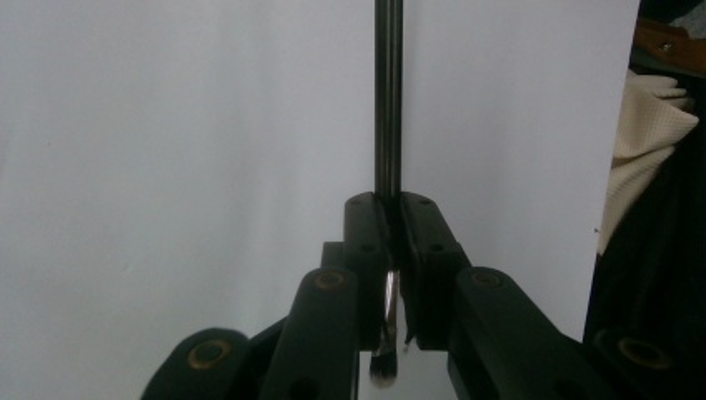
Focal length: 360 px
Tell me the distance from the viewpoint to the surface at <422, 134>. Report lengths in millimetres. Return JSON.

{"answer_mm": 183}

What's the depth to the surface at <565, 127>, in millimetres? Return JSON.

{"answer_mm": 191}

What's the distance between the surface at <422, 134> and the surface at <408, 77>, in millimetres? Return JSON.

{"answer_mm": 30}

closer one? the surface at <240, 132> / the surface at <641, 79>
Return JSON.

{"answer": "surface at <240, 132>"}

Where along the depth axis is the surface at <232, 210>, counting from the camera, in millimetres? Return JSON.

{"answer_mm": 170}

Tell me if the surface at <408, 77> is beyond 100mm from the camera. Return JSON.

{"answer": true}

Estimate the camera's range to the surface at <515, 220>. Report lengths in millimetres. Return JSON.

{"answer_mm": 184}

